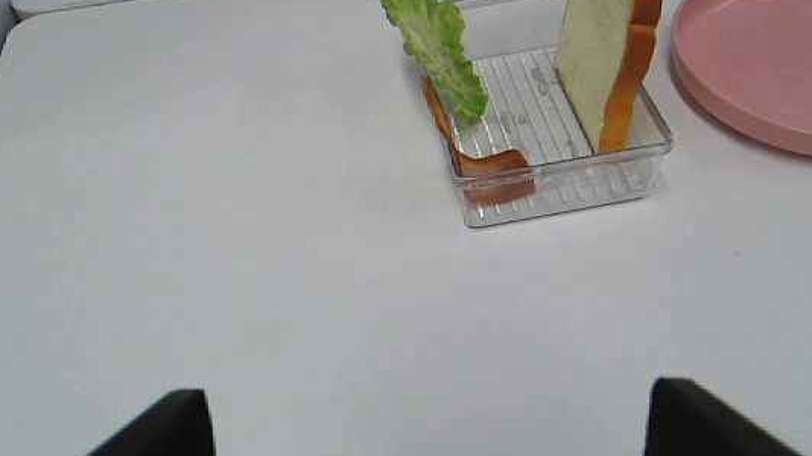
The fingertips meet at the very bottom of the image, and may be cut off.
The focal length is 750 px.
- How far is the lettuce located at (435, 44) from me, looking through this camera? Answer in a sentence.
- The distance between the lens and the lettuce located at (435, 44) is 0.535 m.
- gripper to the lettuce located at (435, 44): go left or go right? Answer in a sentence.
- To grasp the lettuce located at (435, 44), the jaws have to slide right.
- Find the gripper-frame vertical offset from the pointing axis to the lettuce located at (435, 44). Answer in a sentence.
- Seen from the wrist camera, the lettuce located at (435, 44) sits off the gripper axis vertically, at 0.012 m up.
